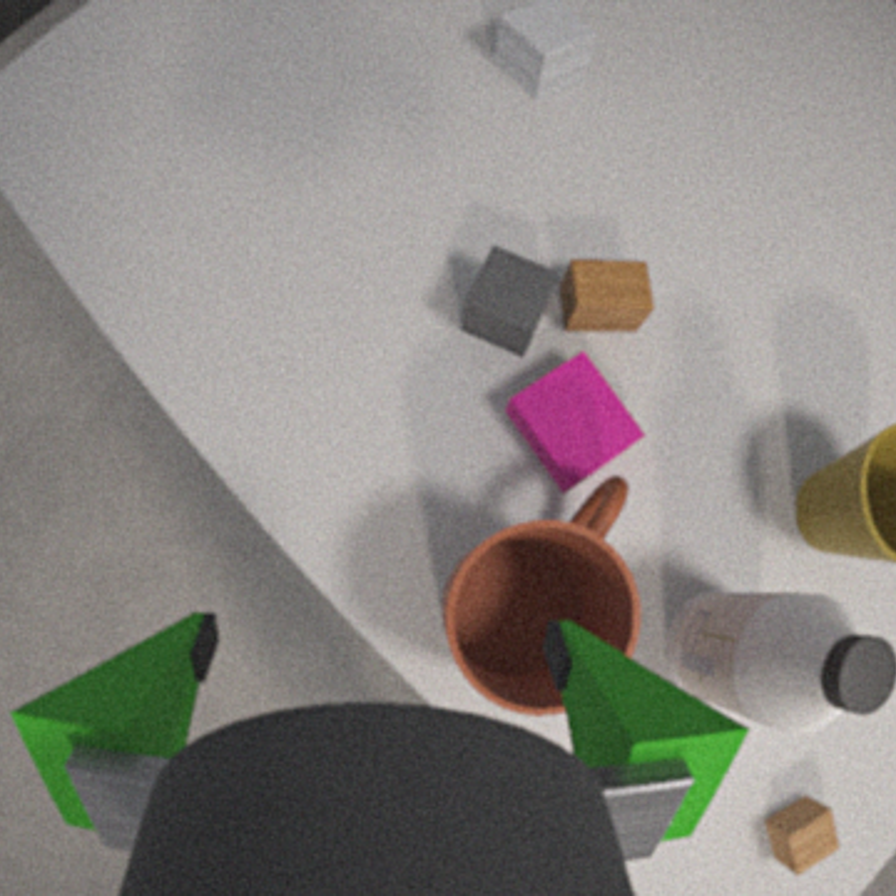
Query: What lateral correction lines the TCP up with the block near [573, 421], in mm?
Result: right 96 millimetres
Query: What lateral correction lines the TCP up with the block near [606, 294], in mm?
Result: right 117 millimetres
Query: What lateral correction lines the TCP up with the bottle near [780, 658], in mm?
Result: right 154 millimetres
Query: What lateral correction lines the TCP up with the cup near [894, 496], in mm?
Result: right 293 millimetres
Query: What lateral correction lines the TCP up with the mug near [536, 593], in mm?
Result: right 77 millimetres
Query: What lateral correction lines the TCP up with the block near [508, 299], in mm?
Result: right 63 millimetres
